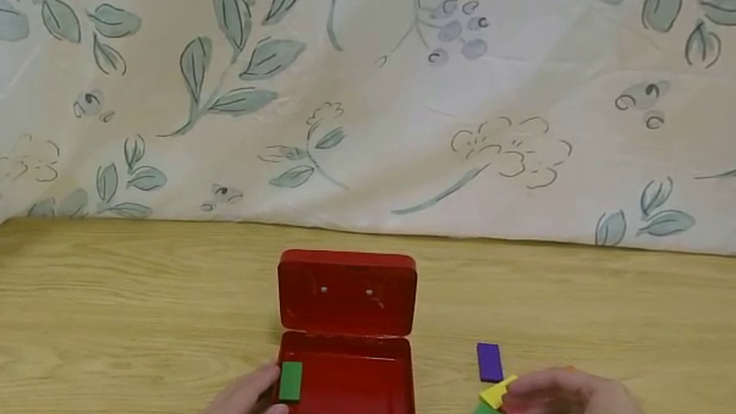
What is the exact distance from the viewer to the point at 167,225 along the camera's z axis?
0.72 meters

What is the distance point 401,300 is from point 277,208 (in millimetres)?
253

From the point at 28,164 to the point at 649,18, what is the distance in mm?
670

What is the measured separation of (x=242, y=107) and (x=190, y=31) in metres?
0.10

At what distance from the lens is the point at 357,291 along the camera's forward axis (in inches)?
21.57

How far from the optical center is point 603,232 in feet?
2.36

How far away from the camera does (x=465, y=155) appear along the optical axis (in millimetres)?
683

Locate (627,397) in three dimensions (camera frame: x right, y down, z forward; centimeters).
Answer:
(18.8, 15.6, 46.3)

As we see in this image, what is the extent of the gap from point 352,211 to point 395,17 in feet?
0.88

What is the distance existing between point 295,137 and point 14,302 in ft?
1.26

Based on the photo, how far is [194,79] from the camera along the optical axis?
615mm

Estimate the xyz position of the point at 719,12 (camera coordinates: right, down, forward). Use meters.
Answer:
(0.318, -0.199, 0.580)

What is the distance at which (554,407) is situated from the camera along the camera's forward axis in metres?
0.53

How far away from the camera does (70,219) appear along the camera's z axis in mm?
721

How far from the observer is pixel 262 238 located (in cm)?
72.0

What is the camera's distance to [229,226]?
0.73 meters

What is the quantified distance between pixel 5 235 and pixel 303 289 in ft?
1.44

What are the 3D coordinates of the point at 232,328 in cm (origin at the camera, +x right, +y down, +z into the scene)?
(-14.4, 14.3, 59.8)
